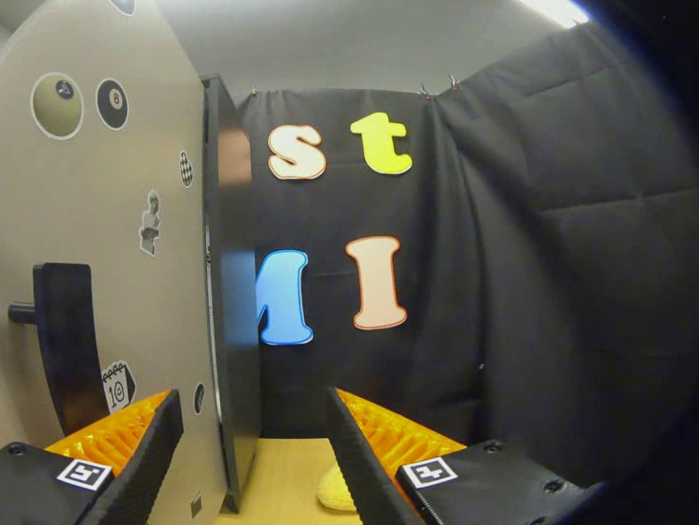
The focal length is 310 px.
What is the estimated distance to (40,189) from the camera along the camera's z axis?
7.9 cm

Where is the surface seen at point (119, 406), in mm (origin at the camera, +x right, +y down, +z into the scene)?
(-130, 102, 125)

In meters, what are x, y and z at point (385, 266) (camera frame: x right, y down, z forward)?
(0.102, 0.013, 0.846)

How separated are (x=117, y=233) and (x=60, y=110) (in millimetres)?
97

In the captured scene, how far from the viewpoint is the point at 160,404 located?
4.29 inches

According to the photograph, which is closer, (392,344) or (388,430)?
(388,430)

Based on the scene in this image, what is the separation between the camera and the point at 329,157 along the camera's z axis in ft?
2.89

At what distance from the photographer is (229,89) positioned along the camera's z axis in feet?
3.02

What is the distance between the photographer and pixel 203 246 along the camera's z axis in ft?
1.07

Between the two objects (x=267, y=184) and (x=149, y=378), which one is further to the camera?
(x=267, y=184)

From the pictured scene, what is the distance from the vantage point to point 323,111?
3.033 feet

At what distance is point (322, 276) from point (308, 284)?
4.6 centimetres

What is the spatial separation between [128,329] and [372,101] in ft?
3.60

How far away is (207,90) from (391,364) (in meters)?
0.84

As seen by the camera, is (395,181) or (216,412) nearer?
(216,412)

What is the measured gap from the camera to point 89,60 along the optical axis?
9.6cm

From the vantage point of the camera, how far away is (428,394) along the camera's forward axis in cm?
81.7
